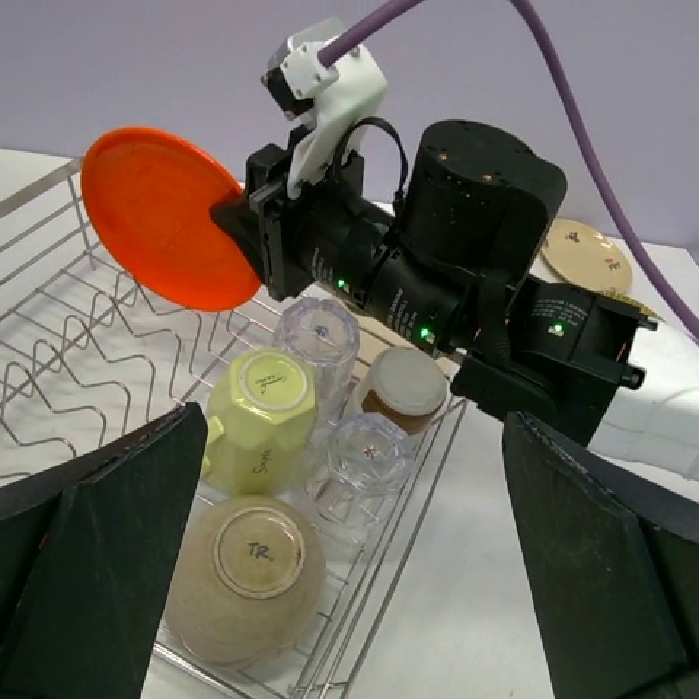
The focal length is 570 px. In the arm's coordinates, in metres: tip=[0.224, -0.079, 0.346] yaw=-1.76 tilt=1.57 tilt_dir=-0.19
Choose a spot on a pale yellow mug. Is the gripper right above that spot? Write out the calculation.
Pale yellow mug: at (270, 414)
Going straight down, the gripper lands at: (227, 650)
Offset right in the image ≈ -0.003 m
Offset up in the image ≈ 0.127 m
Image right, in the arm's axes = (cos(yaw), sin(yaw)) = (cos(-1.76), sin(-1.76)) = (-0.188, -0.982)
Image up, in the arm's axes = (-sin(yaw), cos(yaw)) = (0.982, -0.188)
Move = offset right × image right + offset up × image up = -0.003 × (-0.188, -0.982) + 0.127 × (0.982, -0.188) = (0.125, -0.021) m
Goal = tip + move = (0.224, -0.079) + (0.125, -0.021) = (0.349, -0.100) m
Length of the move = √(0.125² + (-0.021)²) = 0.127 m
Lined up (within 0.02 m)? 0.127 ≥ 0.02, so no
